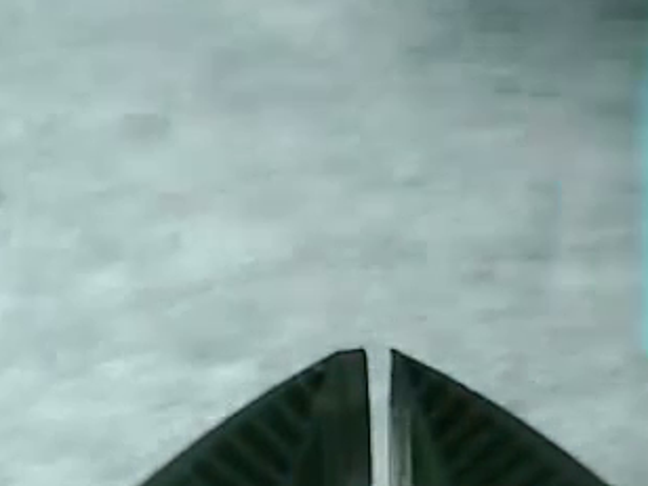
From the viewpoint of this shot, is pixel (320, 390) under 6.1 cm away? no
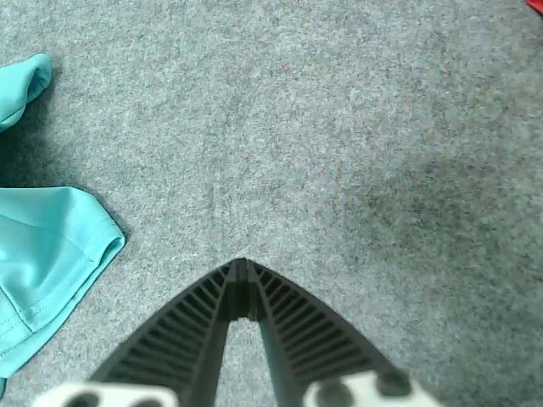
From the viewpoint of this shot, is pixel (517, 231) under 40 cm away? yes
